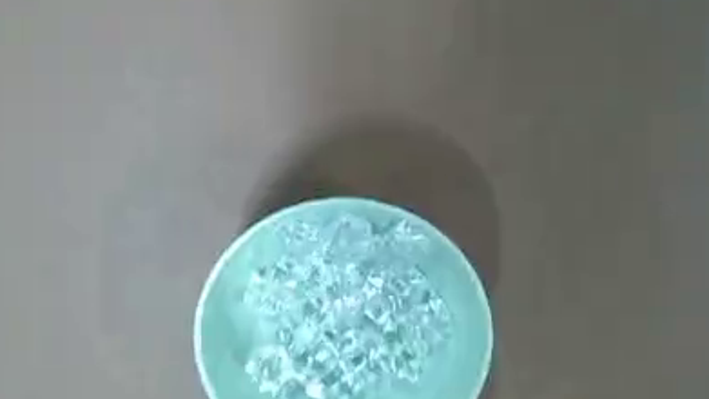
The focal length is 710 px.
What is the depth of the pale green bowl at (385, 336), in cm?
32.2
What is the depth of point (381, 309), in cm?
35.2
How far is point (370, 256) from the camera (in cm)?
34.5
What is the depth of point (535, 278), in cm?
36.7
